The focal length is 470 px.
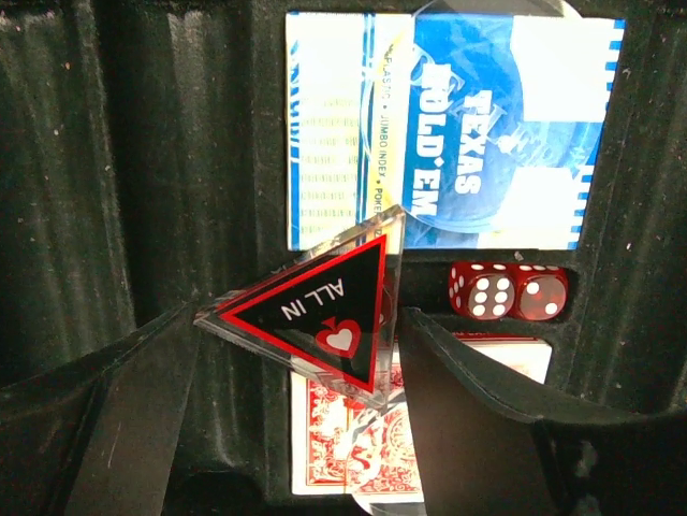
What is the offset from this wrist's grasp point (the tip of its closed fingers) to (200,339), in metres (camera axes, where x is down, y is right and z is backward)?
(0.009, -0.032, -0.002)

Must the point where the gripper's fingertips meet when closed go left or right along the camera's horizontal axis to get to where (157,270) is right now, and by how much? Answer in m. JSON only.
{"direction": "left", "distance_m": 0.044}

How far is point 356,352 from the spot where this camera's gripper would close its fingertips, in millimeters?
23

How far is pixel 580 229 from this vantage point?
149 millimetres

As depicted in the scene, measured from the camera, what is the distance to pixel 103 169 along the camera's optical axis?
12.7 cm

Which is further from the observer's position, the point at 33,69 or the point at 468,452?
the point at 33,69

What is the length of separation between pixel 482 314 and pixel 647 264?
0.068 m

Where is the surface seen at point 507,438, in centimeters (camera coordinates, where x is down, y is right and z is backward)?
(2.5, 2.3, -6.7)

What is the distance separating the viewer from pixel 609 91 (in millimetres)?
132

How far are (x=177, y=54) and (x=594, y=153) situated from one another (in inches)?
4.79

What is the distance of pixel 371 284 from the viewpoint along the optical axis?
140mm

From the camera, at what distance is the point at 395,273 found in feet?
0.457

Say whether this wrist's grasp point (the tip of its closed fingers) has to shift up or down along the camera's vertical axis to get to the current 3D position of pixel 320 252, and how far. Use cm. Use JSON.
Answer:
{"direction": "up", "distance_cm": 2.0}

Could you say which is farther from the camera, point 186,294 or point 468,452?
point 186,294

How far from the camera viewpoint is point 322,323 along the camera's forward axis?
0.473 ft

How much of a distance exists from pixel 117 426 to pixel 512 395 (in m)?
0.073

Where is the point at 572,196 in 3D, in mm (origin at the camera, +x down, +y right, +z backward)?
(-18, 68, -143)

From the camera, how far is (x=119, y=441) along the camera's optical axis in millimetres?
88

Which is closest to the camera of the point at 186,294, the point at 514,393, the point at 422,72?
the point at 514,393

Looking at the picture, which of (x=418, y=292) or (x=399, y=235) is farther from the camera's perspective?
(x=418, y=292)

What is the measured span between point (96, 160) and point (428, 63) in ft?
0.310

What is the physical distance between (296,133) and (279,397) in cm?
9.1

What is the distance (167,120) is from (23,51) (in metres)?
0.044

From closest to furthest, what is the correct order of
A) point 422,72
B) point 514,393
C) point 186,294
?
point 514,393 < point 422,72 < point 186,294

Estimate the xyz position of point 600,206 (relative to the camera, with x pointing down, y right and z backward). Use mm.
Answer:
(-16, 79, -148)

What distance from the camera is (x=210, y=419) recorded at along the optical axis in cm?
18.3

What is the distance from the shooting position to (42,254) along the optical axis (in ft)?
0.493
